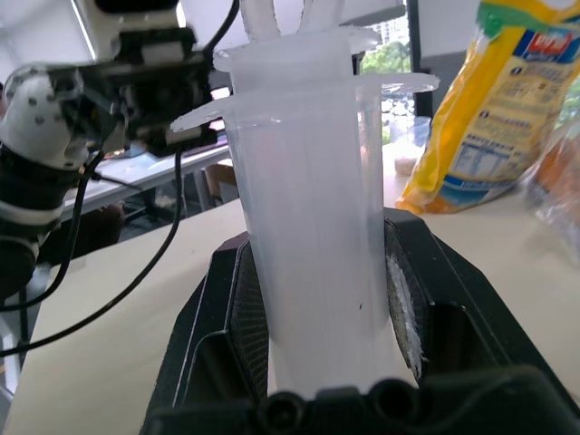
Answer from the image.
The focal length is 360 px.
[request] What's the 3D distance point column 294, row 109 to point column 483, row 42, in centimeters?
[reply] approx. 37.2 cm
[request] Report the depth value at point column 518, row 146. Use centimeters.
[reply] approx. 39.0 cm
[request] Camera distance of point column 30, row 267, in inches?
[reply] approx. 11.5 in
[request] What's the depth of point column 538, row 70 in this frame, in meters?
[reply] approx. 0.351 m
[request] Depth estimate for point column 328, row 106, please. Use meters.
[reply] approx. 0.071 m
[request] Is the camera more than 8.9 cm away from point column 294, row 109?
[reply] no
